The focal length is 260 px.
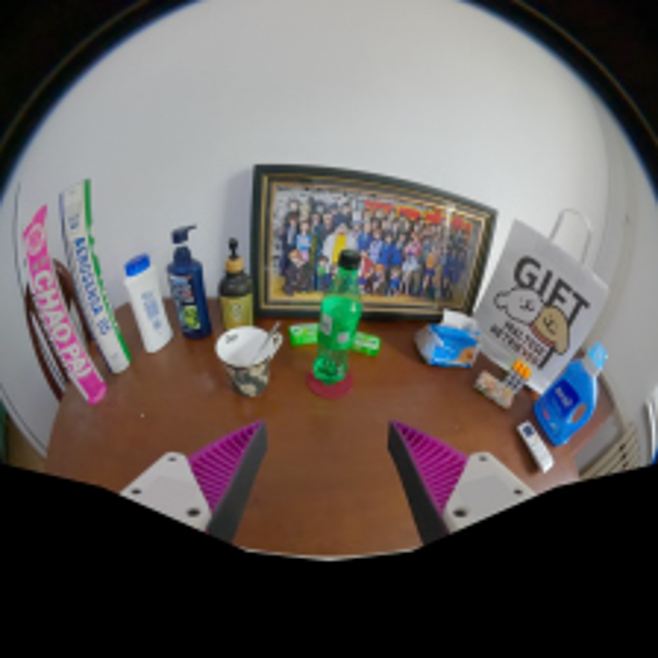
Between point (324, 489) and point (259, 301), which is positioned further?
point (259, 301)

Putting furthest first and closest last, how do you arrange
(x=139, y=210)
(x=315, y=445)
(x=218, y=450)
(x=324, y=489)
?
(x=139, y=210) > (x=315, y=445) > (x=324, y=489) > (x=218, y=450)

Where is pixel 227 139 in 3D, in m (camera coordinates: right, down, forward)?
(-0.225, -0.417, 0.416)

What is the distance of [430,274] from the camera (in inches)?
24.37

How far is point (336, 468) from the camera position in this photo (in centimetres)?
34.7

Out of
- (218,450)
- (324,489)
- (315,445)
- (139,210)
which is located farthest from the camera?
(139,210)

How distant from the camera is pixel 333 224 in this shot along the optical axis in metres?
0.532

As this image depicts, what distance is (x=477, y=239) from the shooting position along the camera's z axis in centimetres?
58.8

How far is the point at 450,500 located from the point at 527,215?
3.018 feet

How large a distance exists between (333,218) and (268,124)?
27.2cm

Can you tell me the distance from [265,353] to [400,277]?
38.6cm

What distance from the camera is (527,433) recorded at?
386mm

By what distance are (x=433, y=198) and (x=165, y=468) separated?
645mm

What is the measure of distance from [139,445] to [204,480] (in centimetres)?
36.9

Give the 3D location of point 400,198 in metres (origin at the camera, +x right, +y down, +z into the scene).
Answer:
(0.163, -0.296, 0.517)

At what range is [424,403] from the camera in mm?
460

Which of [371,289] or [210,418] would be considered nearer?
[210,418]

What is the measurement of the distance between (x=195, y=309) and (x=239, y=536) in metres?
0.422

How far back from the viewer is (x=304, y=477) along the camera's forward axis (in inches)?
12.97

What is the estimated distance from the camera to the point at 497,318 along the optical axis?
1.774 ft

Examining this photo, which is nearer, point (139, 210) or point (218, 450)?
point (218, 450)

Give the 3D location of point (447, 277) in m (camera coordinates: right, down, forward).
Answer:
(0.320, -0.136, 0.633)

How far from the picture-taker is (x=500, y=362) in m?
0.562
